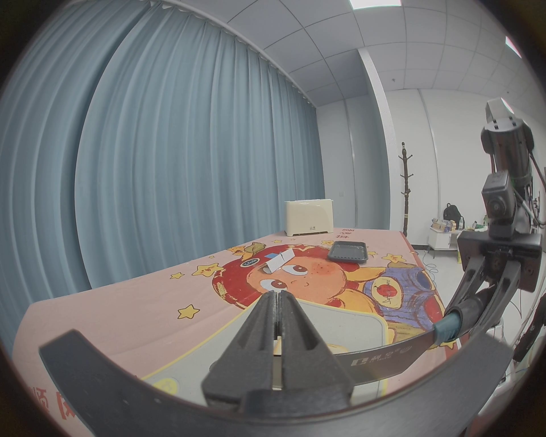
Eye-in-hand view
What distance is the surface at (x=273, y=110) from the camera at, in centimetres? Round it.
Around 154 cm
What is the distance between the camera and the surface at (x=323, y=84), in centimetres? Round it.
Around 191 cm
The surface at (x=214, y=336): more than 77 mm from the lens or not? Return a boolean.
True
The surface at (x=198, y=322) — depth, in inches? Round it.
Around 7 in
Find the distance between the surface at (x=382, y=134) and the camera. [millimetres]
Around 1296 mm
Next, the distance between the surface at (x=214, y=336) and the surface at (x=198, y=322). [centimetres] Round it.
Around 4 cm
